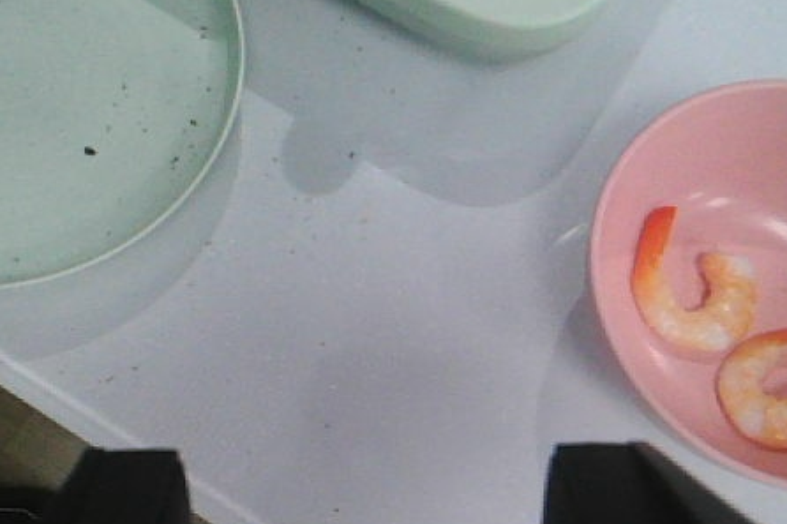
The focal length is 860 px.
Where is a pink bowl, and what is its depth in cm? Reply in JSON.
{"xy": [786, 173], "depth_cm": 32.0}
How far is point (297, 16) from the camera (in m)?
0.363
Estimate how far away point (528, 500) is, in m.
0.308
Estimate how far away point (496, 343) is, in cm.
32.5
